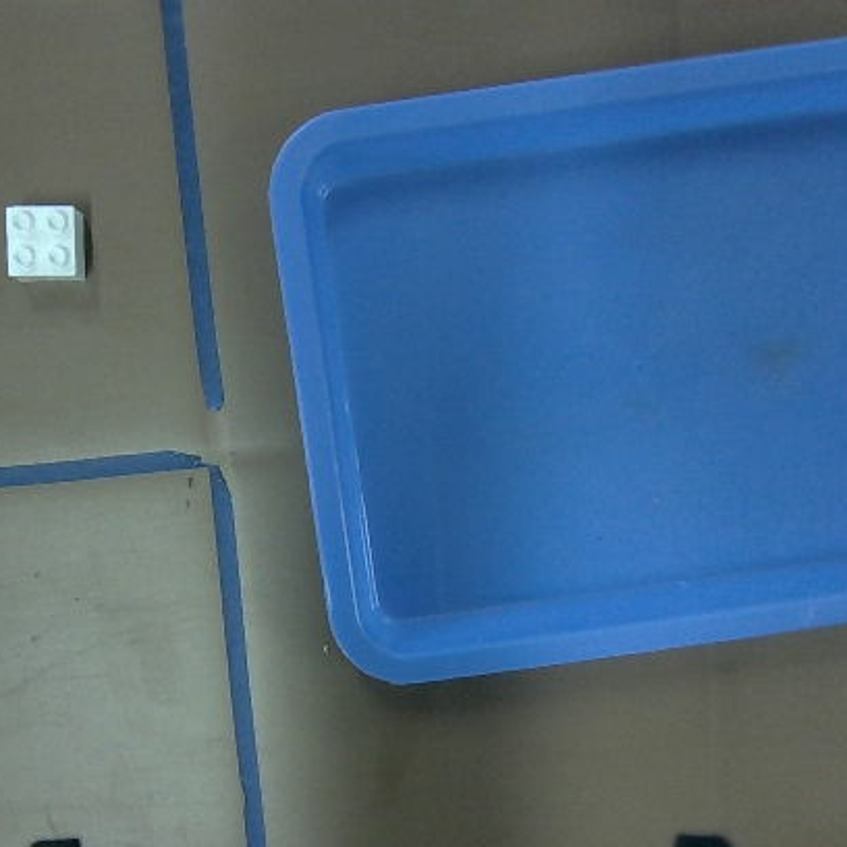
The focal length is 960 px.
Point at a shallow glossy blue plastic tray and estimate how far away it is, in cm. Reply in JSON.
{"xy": [627, 322], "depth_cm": 46.9}
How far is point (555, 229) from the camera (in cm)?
46.4
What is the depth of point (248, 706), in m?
0.493
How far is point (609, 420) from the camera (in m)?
0.475
